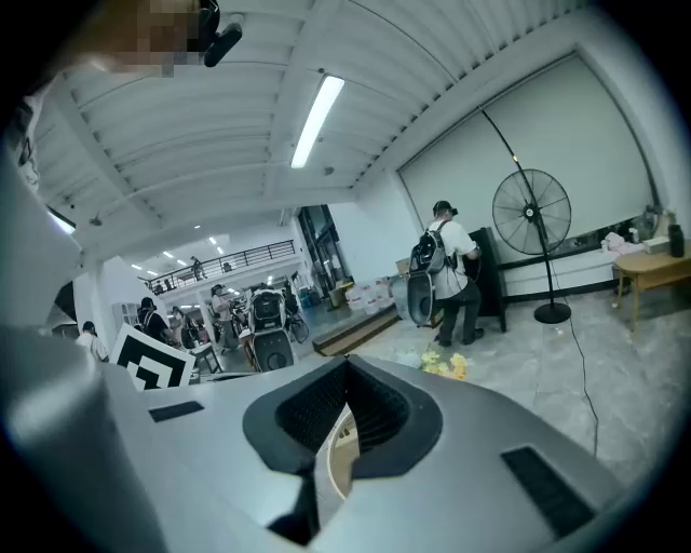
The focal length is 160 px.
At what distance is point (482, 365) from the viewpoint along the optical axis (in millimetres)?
968

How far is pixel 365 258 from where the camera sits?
3.867 m

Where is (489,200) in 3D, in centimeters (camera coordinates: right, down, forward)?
(185.0, -97.2, 161.7)

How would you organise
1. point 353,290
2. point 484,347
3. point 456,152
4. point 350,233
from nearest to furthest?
point 484,347 → point 456,152 → point 353,290 → point 350,233

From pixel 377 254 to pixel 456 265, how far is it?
228.3cm

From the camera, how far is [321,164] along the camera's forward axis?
229.4 cm

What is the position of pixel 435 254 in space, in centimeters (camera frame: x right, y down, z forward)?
(72.2, -16.8, 123.9)

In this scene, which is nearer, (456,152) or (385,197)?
(456,152)

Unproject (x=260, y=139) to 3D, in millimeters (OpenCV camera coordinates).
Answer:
(-1003, -1562, 1434)

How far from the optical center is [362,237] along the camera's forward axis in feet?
12.253

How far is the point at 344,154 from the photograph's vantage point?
88.03 inches

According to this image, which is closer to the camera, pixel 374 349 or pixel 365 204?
pixel 374 349

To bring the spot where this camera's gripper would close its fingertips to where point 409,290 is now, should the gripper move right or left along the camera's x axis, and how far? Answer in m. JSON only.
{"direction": "right", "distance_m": 0.566}

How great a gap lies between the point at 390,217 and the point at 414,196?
1.900ft

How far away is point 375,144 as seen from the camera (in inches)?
85.06

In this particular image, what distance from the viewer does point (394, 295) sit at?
2640 millimetres

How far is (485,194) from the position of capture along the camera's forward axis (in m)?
1.638

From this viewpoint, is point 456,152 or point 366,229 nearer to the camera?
point 456,152

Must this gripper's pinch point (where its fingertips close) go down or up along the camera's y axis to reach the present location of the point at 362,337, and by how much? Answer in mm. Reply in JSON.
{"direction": "down", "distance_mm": 866}

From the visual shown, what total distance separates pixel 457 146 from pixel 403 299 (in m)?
2.434

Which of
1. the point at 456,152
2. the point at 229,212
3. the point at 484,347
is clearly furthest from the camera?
the point at 229,212

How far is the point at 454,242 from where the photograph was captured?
4.088 feet

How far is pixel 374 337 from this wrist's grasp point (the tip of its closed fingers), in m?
2.445

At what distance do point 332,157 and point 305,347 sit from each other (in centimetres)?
306.9

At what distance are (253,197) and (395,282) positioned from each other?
108.01 inches

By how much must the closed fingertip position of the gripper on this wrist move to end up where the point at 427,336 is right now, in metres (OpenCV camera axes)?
(0.985, 0.705, 1.719)

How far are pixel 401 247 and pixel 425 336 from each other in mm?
1667
